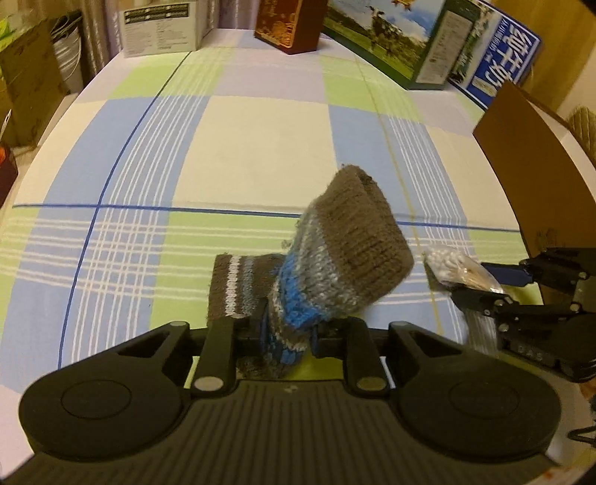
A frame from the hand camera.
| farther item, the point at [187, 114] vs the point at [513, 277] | point at [187, 114] |
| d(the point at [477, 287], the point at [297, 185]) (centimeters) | 17.9 |
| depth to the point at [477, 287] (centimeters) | 19.0 |
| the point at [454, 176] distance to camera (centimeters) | 29.3 |
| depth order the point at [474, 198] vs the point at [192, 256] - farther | point at [474, 198] |
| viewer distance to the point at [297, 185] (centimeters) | 24.2 |
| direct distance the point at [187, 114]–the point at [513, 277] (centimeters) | 36.0 |
